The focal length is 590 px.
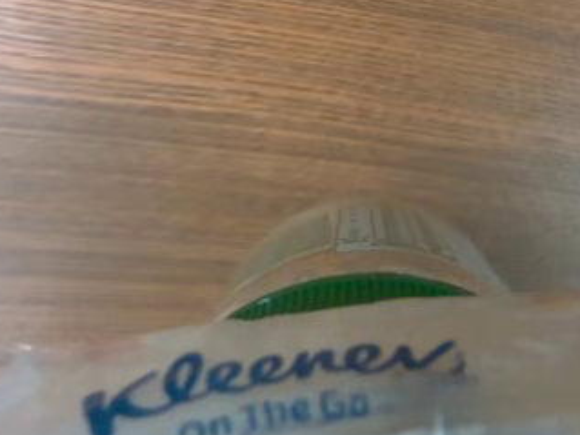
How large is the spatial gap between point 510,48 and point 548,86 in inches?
1.07

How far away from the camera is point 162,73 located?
261 mm

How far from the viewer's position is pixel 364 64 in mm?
264

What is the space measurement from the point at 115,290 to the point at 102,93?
8.7 centimetres

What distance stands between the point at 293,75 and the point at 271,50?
1.4 centimetres

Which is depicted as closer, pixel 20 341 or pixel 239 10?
pixel 239 10

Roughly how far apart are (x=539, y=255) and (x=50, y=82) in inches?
9.42

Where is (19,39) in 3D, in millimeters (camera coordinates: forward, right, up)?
(255, -107, 72)

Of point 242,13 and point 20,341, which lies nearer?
point 242,13

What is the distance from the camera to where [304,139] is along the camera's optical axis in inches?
10.62

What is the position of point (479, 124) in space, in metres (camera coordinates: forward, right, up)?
(0.272, 0.090, 0.044)

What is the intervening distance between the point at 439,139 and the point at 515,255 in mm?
74

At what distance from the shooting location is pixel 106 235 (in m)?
0.275

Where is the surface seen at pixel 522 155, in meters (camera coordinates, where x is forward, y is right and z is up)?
(0.277, 0.114, 0.031)

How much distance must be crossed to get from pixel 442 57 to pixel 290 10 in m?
0.072

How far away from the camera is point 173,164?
269 mm

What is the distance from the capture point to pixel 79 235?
0.899 ft

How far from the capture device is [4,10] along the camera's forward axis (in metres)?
0.253

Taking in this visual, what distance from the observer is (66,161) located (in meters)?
0.267

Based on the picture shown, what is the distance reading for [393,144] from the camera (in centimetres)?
27.3
